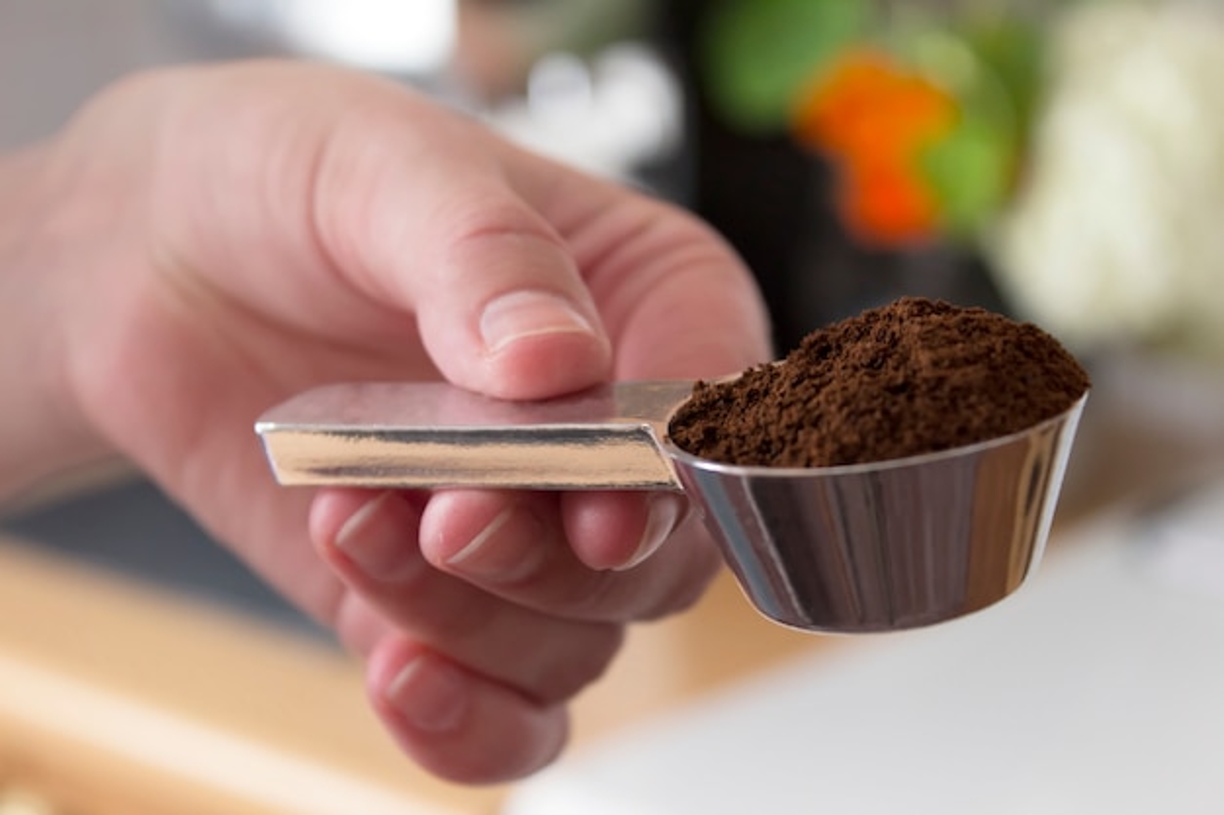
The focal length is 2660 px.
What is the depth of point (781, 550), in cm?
31.5
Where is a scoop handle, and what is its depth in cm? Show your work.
Pixel: (474, 436)
Edges: (262, 436), (661, 436)
Apparent size = 661 - 262 = 399 px
Real size ≈ 5.2 cm
Distance from the camera = focal length × real size / apparent size = 2660 × 5.2 / 399 = 34.7 cm
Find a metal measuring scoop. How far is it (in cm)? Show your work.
Pixel: (749, 511)
Edges: (262, 417), (1043, 546)
Apparent size = √((1043 - 262)² + (546 - 417)²) = 792 px
Real size ≈ 9.5 cm
Distance from the camera = focal length × real size / apparent size = 2660 × 9.5 / 792 = 31.9 cm
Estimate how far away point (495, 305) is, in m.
0.369
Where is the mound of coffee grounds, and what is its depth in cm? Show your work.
Pixel: (884, 391)
Edges: (669, 427), (1072, 356)
Apparent size = √((1072 - 669)² + (427 - 356)²) = 409 px
Real size ≈ 4.9 cm
Distance from the camera = focal length × real size / apparent size = 2660 × 4.9 / 409 = 31.9 cm
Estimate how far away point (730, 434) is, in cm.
32.3
